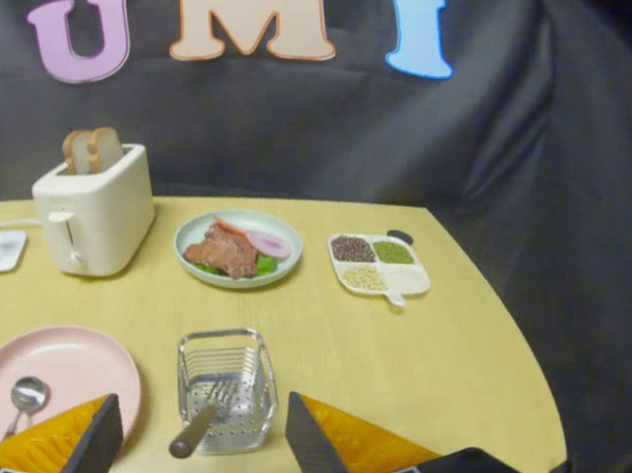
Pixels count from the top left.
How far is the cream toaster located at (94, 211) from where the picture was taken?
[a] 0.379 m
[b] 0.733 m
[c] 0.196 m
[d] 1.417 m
[a]

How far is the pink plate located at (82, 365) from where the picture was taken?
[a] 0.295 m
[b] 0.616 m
[a]

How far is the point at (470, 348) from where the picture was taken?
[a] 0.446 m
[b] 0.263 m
[a]

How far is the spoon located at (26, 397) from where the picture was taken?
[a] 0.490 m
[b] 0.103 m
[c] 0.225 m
[c]

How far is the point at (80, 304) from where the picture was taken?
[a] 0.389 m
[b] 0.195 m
[a]

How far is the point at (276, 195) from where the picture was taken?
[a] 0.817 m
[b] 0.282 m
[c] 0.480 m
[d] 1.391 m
[a]

